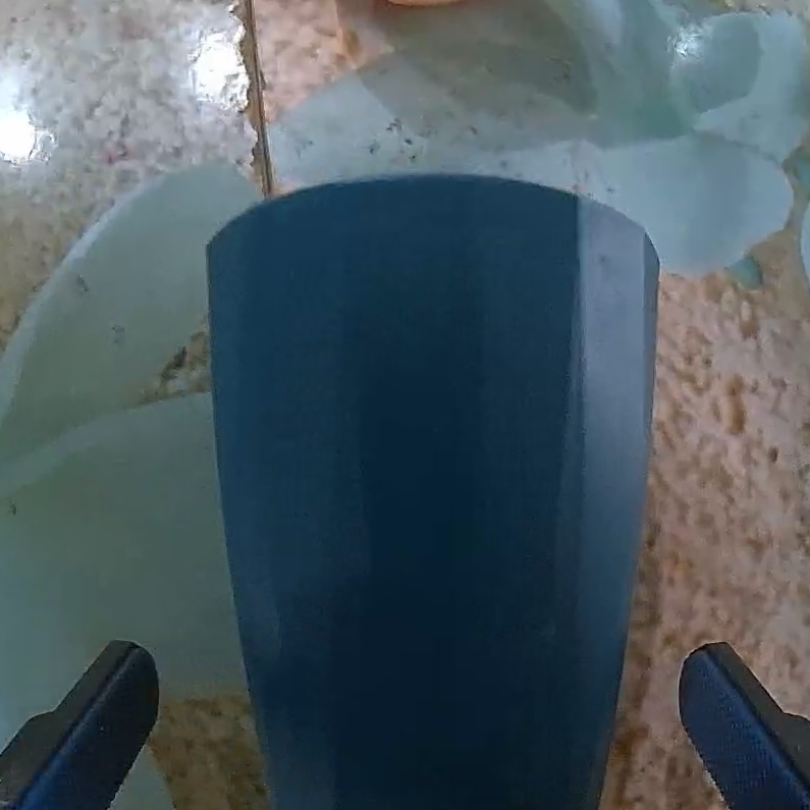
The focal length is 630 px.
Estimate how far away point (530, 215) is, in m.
0.070
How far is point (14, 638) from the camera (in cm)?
13.1
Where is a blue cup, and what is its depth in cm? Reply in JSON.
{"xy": [432, 527], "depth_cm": 7.4}
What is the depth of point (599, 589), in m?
0.081
